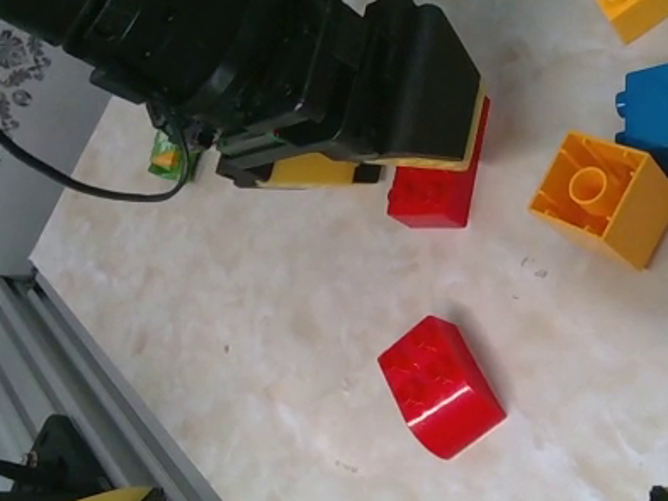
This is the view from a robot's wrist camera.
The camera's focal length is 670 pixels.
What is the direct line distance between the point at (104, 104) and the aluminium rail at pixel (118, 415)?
31.5cm

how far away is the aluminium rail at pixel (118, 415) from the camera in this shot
43.8cm

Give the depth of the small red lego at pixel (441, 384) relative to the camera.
25.4cm

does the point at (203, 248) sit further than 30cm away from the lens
yep

